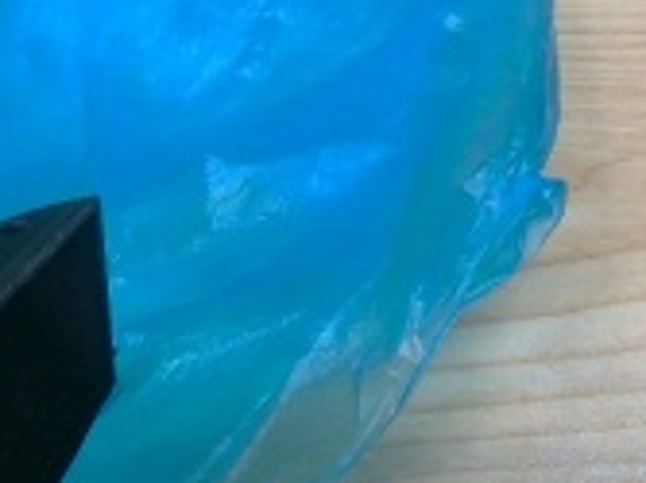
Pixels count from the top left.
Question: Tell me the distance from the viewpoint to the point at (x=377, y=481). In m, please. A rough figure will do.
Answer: 0.13

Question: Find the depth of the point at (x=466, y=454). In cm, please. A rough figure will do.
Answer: 13

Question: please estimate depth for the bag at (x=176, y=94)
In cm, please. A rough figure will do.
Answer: 19

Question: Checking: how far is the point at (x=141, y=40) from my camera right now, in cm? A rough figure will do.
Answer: 21

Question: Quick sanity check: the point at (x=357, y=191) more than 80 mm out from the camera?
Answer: yep

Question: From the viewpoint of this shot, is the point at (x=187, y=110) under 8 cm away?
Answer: nope

